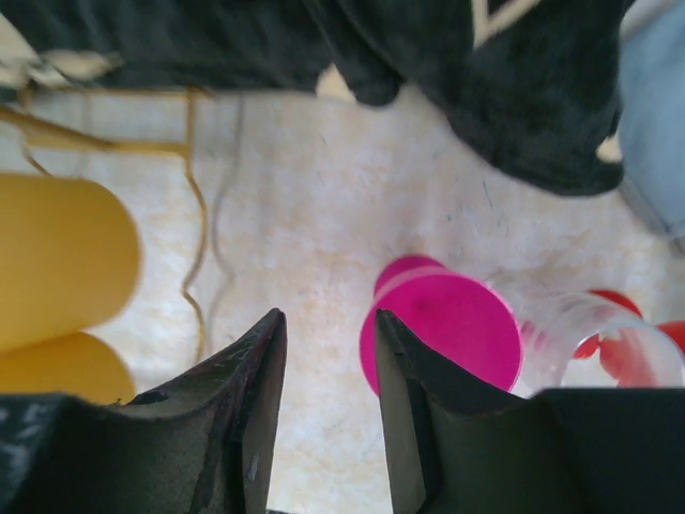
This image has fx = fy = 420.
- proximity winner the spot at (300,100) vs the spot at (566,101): the spot at (566,101)
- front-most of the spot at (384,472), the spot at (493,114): the spot at (493,114)
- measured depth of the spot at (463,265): 37.5cm
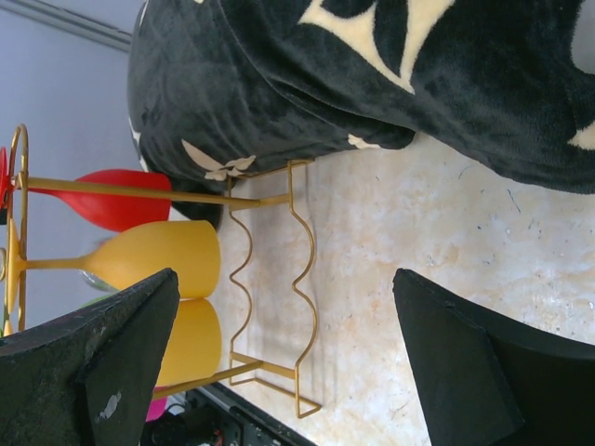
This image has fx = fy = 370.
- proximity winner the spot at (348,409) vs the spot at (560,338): the spot at (560,338)
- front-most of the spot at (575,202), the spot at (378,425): the spot at (575,202)
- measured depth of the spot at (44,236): 73.9cm
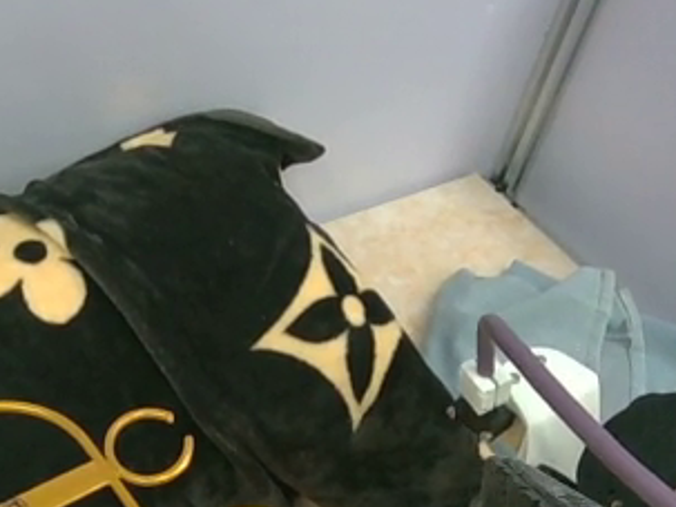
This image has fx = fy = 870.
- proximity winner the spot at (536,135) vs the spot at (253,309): the spot at (253,309)
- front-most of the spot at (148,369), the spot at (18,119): the spot at (148,369)
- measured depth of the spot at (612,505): 30.3cm
